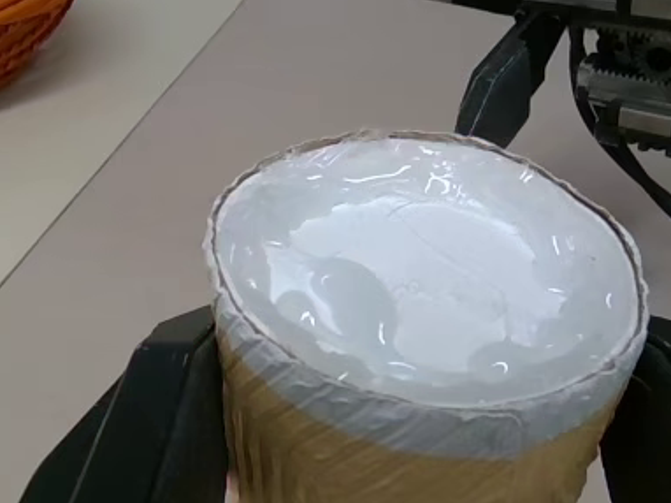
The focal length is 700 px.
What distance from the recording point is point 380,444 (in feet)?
0.219

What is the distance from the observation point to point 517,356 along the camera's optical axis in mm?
71

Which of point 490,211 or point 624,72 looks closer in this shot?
point 490,211

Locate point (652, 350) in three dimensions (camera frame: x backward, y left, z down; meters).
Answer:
(-0.080, -0.037, 0.012)

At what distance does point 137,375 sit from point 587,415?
1.89 inches

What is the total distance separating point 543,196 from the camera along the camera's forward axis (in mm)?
95

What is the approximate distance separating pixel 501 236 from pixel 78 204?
318mm

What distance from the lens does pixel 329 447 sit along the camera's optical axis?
0.070m

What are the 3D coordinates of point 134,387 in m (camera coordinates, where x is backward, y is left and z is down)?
(-0.073, 0.021, 0.014)

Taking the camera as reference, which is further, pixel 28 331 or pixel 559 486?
pixel 28 331

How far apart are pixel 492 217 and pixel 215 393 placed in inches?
1.68

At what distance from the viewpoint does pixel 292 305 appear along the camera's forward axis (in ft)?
0.248

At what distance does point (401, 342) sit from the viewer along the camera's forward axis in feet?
0.236

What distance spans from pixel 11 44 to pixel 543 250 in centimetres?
41.8

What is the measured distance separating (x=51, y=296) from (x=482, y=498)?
28.2cm

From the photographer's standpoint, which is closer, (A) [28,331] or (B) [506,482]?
(B) [506,482]

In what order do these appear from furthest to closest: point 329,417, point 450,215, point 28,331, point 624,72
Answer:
point 28,331 > point 624,72 > point 450,215 > point 329,417

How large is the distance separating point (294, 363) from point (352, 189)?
3.4 cm

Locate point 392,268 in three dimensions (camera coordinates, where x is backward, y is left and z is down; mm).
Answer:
(-83, -7, 2)

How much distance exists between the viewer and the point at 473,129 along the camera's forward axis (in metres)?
0.206

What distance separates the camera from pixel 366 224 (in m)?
0.090

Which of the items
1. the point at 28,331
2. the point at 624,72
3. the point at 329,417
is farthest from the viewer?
the point at 28,331

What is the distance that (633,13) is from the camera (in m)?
0.217
